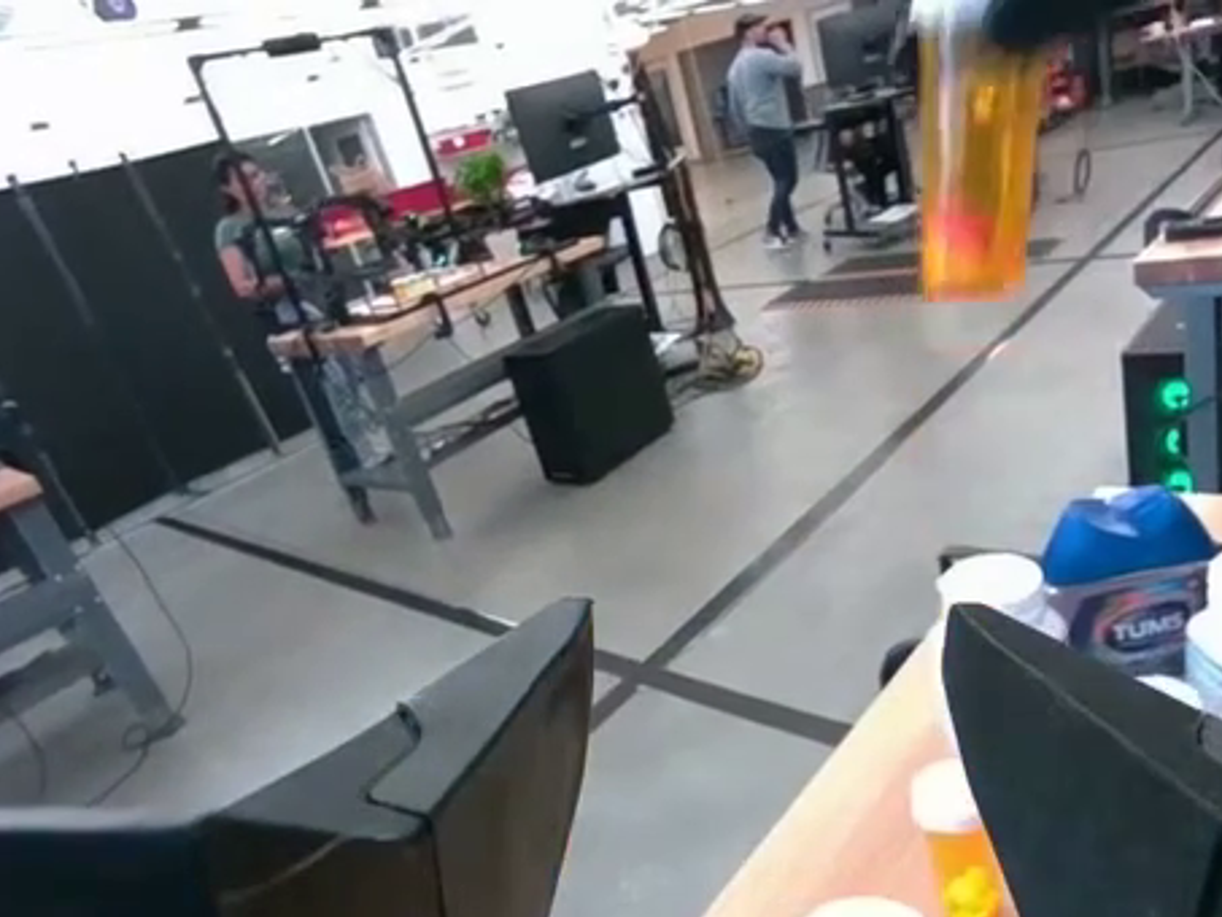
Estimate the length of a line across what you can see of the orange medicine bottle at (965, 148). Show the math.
Actual span ≈ 2.3 cm
Opposite edges: (923, 150), (1034, 146)
Apparent span = √((1034 − 923)² + (150 − 146)²) = 111 px
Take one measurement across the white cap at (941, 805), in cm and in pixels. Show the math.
Actual span ≈ 2.3 cm
Opposite edges: (929, 767), (950, 831)
Apparent span = √((950 − 929)² + (831 − 767)²) = 67 px
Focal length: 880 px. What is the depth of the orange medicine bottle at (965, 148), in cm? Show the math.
Depth = focal length × actual span ÷ apparent span = 880 × 2.3 ÷ 111 = 18.2 cm
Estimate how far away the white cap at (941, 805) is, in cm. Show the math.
Depth = focal length × actual span ÷ apparent span = 880 × 2.3 ÷ 67 = 30.2 cm
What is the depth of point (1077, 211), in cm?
527.9
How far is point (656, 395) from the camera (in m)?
3.730
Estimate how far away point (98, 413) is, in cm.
403.5
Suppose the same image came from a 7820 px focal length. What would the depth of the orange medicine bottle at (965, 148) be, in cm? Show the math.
Depth = focal length × actual span ÷ apparent span = 7820 × 2.3 ÷ 111 = 162.0 cm
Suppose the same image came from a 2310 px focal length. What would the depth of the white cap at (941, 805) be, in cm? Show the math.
Depth = focal length × actual span ÷ apparent span = 2310 × 2.3 ÷ 67 = 79.3 cm
